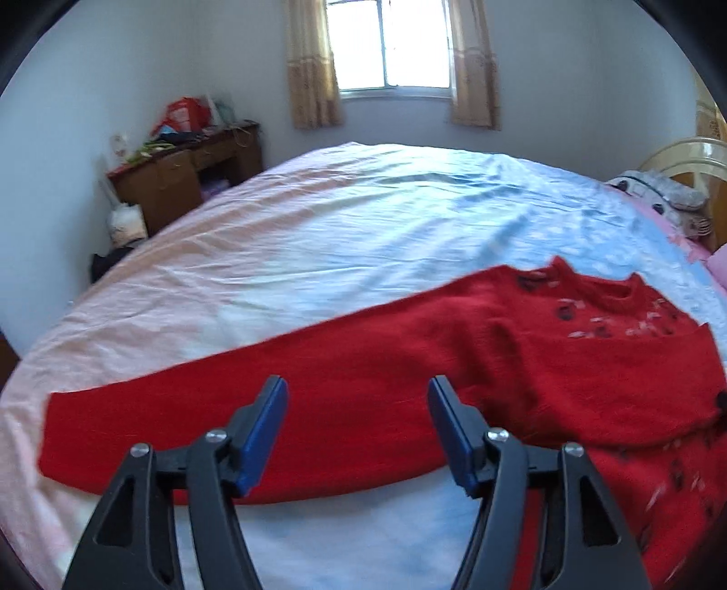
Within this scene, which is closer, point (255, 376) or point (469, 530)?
point (469, 530)

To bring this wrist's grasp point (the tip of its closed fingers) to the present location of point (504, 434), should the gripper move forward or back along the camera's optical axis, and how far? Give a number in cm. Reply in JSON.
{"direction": "back", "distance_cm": 5.9}

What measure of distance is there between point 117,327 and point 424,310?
32.5 cm

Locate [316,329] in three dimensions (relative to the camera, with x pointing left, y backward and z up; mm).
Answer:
(31, -222, -16)

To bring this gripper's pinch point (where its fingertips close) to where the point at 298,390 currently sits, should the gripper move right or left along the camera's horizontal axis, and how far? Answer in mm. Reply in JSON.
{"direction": "left", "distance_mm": 37}

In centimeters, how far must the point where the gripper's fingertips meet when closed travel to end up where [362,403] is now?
4.2

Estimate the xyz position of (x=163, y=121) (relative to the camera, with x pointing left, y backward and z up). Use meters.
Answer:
(1.490, -1.390, 1.461)

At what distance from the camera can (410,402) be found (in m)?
0.161

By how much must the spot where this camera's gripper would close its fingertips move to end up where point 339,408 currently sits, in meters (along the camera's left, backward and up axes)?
(0.009, -0.033, -0.026)

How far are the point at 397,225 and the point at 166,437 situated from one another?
14.17 inches

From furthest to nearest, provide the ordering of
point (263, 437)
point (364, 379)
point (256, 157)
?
1. point (256, 157)
2. point (364, 379)
3. point (263, 437)

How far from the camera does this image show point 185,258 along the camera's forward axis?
0.329 metres

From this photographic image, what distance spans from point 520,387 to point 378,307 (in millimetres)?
134

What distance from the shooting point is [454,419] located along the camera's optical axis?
0.270ft

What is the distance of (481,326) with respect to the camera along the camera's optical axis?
186mm

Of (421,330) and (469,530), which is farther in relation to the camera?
(421,330)

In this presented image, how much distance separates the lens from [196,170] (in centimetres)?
141.3

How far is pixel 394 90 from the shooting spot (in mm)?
1534

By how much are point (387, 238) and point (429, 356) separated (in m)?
0.201

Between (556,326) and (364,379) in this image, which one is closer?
(364,379)

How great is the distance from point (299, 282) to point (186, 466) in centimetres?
23.4

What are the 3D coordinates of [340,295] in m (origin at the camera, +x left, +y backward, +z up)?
(0.014, -0.261, 0.013)

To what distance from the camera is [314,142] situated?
189.3 centimetres

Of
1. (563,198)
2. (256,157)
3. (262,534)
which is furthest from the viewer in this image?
(256,157)

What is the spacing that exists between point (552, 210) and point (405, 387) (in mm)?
510

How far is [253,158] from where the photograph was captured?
1914mm

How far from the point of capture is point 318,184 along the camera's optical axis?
1.782 ft
